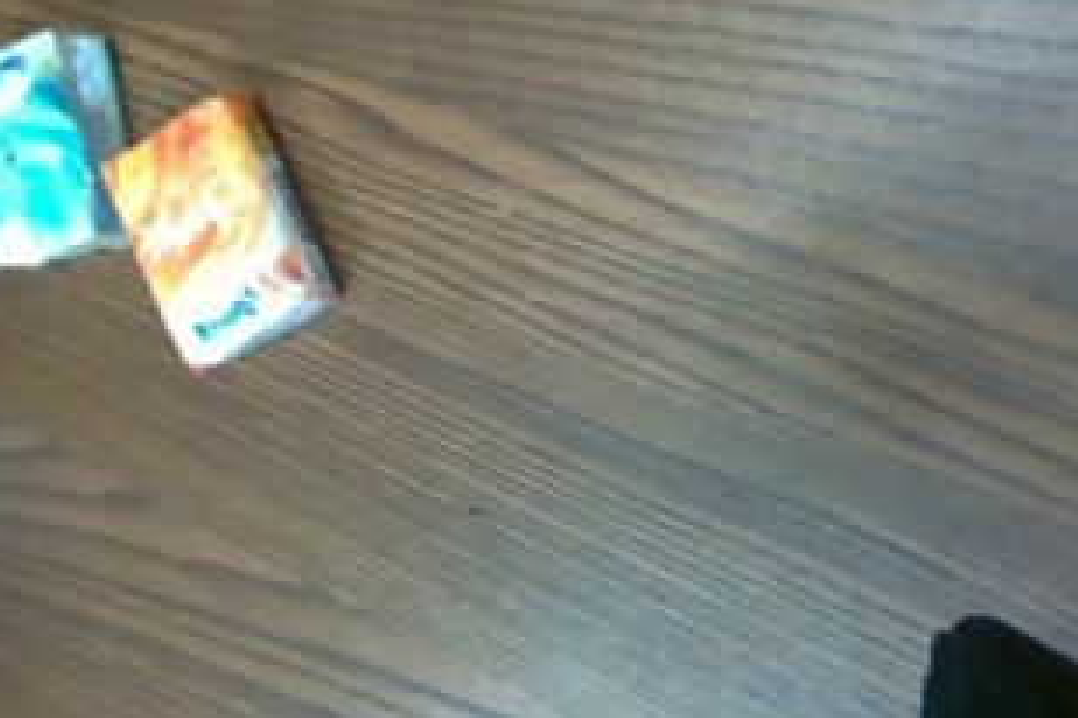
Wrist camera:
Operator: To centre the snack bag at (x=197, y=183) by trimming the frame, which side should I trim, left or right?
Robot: right
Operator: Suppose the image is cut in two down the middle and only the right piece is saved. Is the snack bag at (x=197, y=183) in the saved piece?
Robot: no
